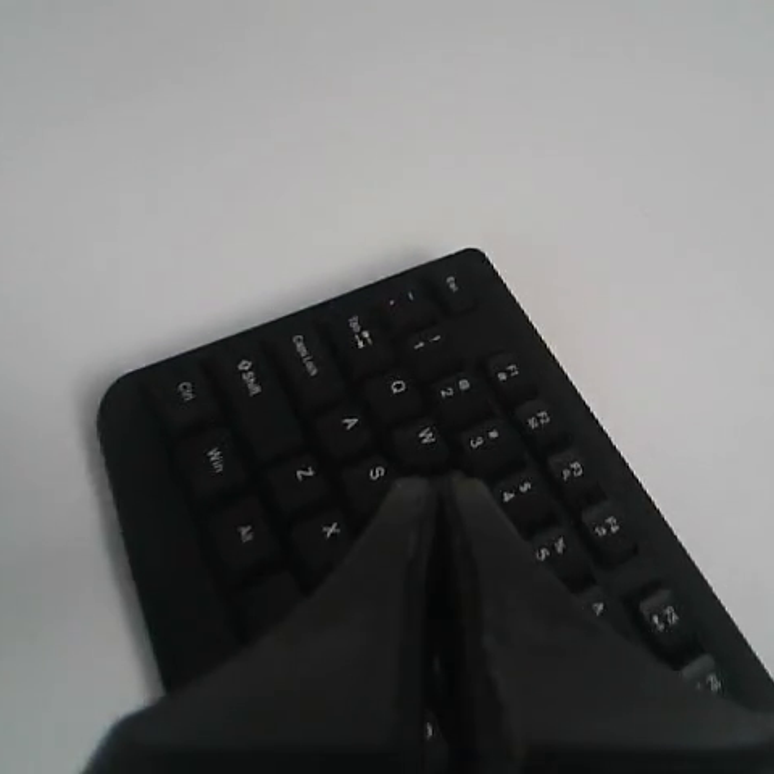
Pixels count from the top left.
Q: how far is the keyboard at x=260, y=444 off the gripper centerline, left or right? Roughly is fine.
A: left by 2 in
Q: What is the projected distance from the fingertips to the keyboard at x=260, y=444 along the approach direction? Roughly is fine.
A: 4 in
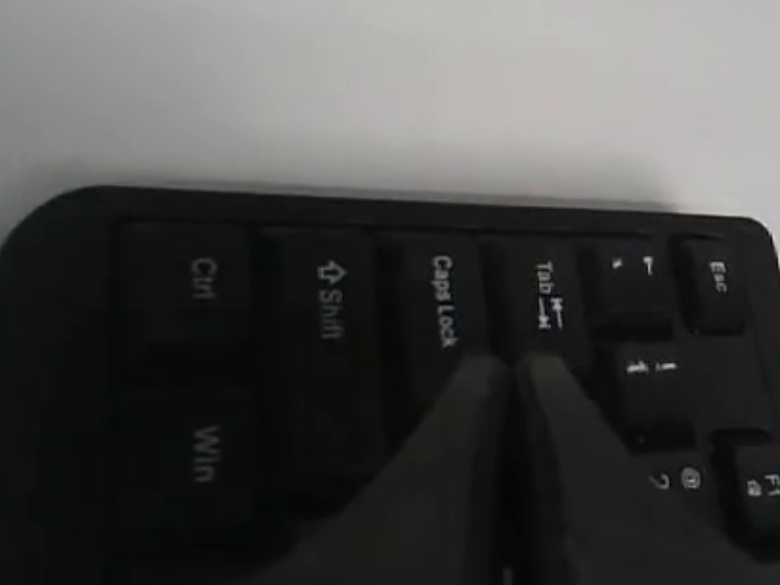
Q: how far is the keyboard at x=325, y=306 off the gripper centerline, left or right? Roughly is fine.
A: left by 1 in
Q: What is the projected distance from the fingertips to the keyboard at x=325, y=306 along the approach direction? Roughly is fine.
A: 1 in
